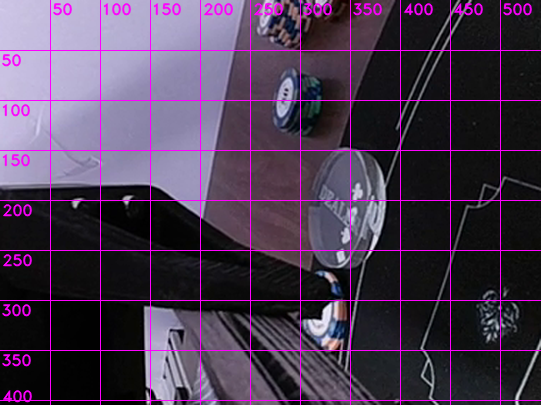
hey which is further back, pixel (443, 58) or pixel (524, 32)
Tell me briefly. Looks like pixel (443, 58).
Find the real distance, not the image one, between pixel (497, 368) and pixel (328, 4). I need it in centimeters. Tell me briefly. I get 22.6 centimetres.
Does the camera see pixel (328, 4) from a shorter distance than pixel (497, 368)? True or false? false
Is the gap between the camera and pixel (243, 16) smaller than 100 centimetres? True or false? true
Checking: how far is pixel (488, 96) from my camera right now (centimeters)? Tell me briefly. Roughly 15.9 centimetres.
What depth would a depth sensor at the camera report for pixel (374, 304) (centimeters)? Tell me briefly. About 21.2 centimetres from the camera.
